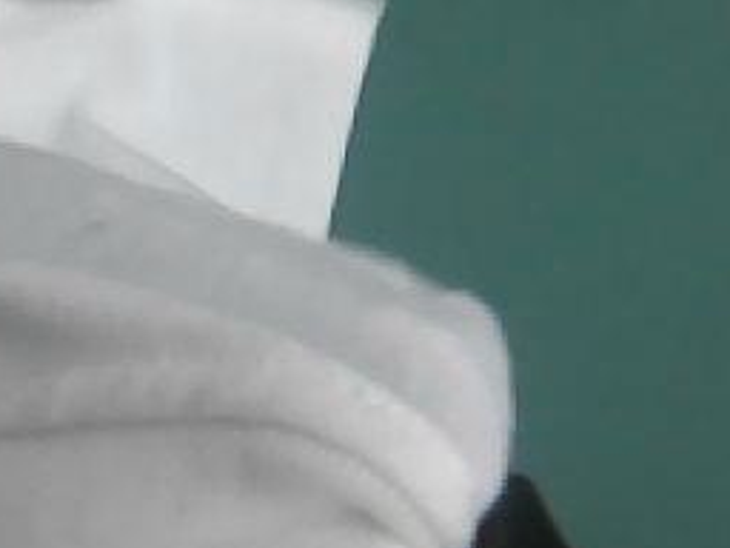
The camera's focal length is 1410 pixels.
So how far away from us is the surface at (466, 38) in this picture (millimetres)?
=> The camera is 373 mm from the surface at (466, 38).
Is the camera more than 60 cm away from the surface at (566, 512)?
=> nope
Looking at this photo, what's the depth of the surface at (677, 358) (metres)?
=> About 0.374 m from the camera.
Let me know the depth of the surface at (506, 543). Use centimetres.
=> Estimated at 10.5 cm.
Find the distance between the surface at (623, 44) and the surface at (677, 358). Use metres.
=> roughly 0.087 m
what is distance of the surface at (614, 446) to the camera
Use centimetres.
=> 36.7 cm.
